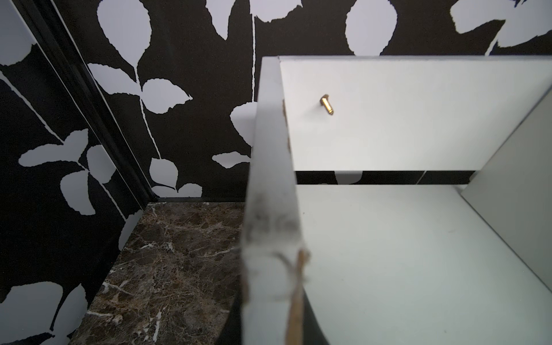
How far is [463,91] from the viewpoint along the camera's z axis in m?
0.135

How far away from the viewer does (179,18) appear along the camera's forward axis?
0.986ft

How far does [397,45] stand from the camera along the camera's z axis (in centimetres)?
32.4

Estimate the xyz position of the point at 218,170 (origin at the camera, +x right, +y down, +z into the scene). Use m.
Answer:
(-0.133, 0.008, 0.490)

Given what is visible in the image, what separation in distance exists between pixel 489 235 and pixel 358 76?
0.164 metres

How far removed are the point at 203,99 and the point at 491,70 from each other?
381mm

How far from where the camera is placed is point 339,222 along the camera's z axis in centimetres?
16.1

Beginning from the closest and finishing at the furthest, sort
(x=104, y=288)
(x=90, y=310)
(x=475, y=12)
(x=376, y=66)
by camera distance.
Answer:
(x=376, y=66)
(x=475, y=12)
(x=90, y=310)
(x=104, y=288)

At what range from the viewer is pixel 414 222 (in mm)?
163

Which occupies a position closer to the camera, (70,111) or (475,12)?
(475,12)

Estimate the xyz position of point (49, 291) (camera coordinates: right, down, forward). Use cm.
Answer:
(-35.6, 18.7, 31.1)

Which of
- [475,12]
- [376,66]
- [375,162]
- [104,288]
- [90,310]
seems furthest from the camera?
[104,288]

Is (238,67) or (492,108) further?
(238,67)

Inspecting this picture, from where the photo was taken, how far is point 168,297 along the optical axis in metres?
0.350

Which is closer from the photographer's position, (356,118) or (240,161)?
(356,118)

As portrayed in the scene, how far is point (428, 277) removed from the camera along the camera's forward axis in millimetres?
130

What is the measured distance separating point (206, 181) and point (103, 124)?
23.7 cm

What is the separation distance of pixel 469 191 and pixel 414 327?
14.0cm

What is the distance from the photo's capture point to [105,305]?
1.118ft

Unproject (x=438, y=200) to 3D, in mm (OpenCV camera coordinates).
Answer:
(158, 29, 182)

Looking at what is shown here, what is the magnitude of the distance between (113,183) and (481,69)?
59.4 centimetres

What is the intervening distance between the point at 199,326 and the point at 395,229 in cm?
33.6

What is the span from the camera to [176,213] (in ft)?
1.590
